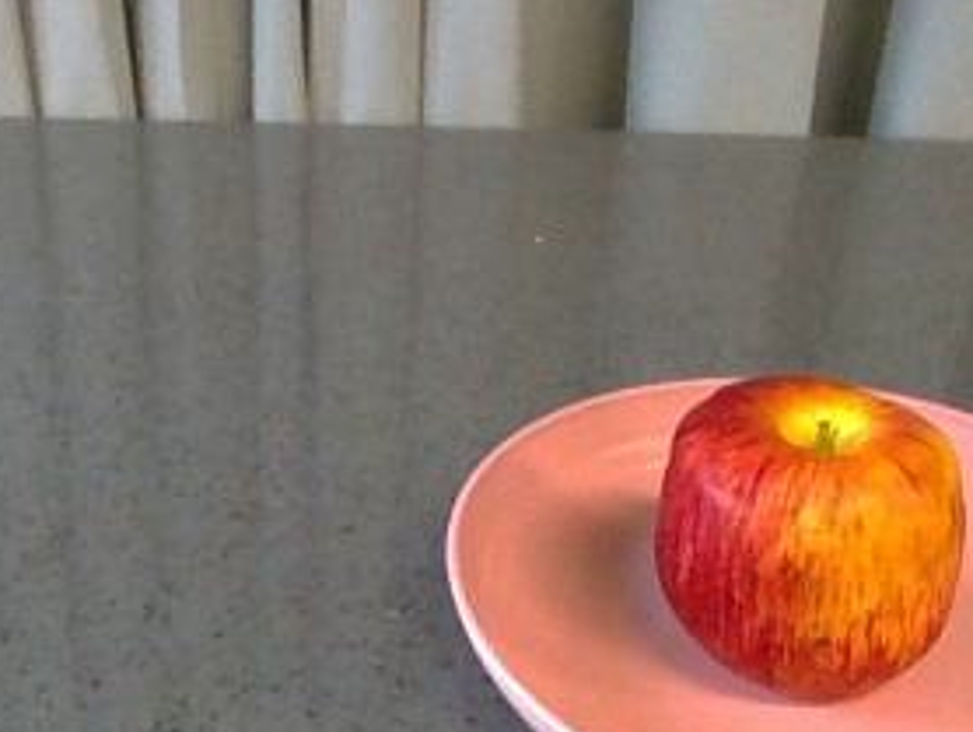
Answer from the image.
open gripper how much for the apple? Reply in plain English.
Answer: Best guess: 2.7 inches.
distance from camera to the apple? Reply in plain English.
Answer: Roughly 11.7 inches from the viewpoint.
